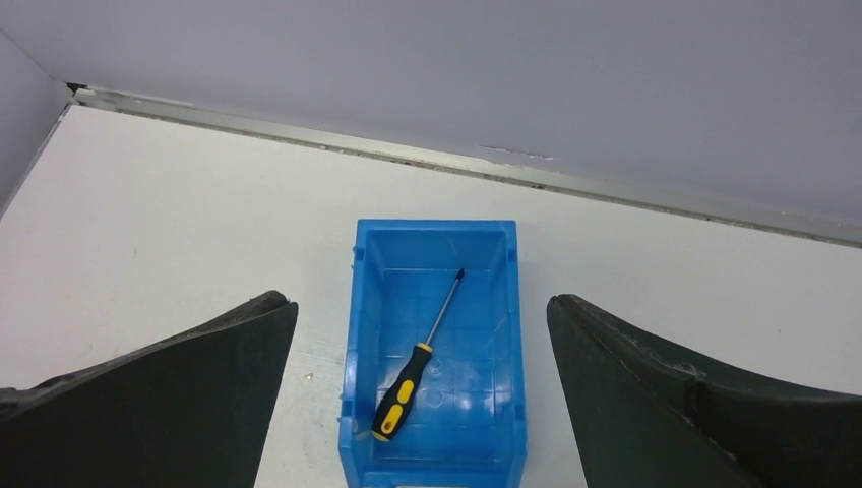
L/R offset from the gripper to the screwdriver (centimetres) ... 3 to the left
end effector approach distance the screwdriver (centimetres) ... 8
